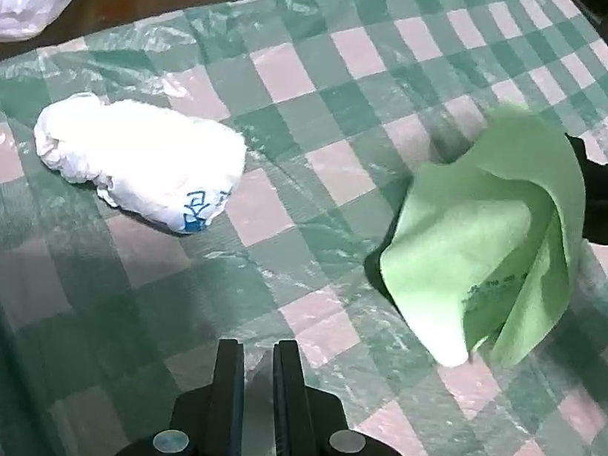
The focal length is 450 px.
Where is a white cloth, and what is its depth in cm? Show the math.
Pixel: (162, 165)
Edges: (114, 206), (156, 106)
Size in the image = sqrt((156 - 114)^2 + (206 - 106)^2) = 108 px
Real size ≈ 4.7 cm
Depth = focal length * real size / size in the image = 450 * 4.7 / 108 = 19.6 cm
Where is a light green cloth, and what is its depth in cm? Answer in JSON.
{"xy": [479, 259], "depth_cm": 18.9}
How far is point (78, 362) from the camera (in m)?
0.174
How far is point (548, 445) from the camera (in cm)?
20.0
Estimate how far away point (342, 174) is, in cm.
24.9
